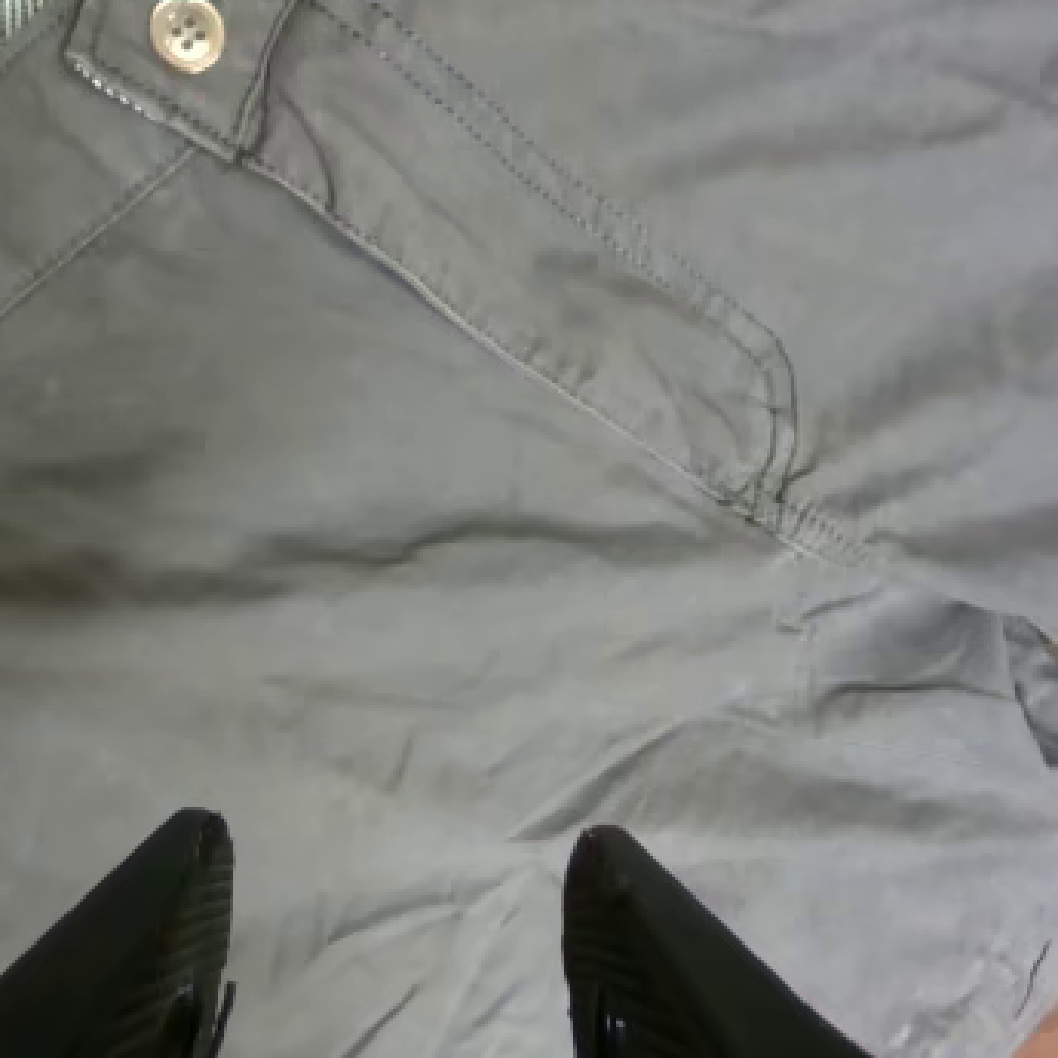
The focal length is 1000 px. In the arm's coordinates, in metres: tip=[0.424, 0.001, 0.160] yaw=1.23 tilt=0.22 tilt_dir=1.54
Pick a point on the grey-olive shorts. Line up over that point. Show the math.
Grey-olive shorts: pixel (446, 433)
Where the gripper would land: (260, 392)
Gap right in the picture ≈ 0.047 m
Gap up in the picture ≈ -0.014 m
Picture right, in the arm's axes = (cos(yaw), sin(yaw)) = (cos(1.23), sin(1.23)) = (0.334, 0.942)
Picture up, in the arm's axes = (-sin(yaw), cos(yaw)) = (-0.942, 0.334)
Move = gap right × picture right + gap up × picture up = 0.047 × (0.334, 0.942) + (-0.014) × (-0.942, 0.334) = (0.029, 0.040) m
Target = tip + move = (0.424, 0.001) + (0.029, 0.040) = (0.453, 0.041) m
Distance to move = √(0.029² + 0.040²) = 0.049 m
Lined up before moving (within 0.02 m)? 0.049 ≥ 0.02, so no
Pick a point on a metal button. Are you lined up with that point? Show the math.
Metal button: pixel (188, 26)
Where the gripper would land: (260, 392)
Gap right in the picture ≈ -0.012 m
Gap up in the picture ≈ 0.082 m
Picture right, in the arm's axes = (cos(yaw), sin(yaw)) = (cos(1.23), sin(1.23)) = (0.334, 0.942)
Picture up, in the arm's axes = (-sin(yaw), cos(yaw)) = (-0.942, 0.334)
Move = gap right × picture right + gap up × picture up = -0.012 × (0.334, 0.942) + 0.082 × (-0.942, 0.334) = (-0.081, 0.016) m
Target = tip + move = (0.424, 0.001) + (-0.081, 0.016) = (0.343, 0.017) m
Distance to move = √((-0.081)² + 0.016²) = 0.083 m
Lined up (within 0.02 m)? 0.083 ≥ 0.02, so no
